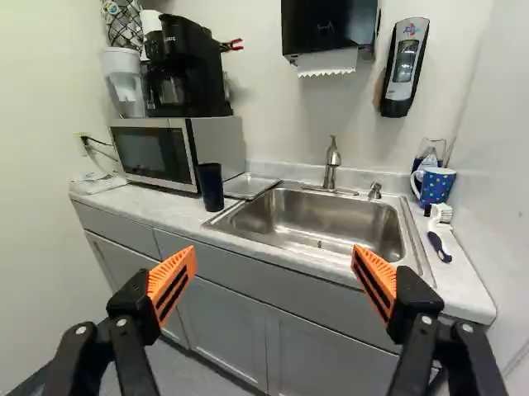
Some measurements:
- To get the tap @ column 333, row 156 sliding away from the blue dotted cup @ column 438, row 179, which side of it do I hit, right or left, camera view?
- right
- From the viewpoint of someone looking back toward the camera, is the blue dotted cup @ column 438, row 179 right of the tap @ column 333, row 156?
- no
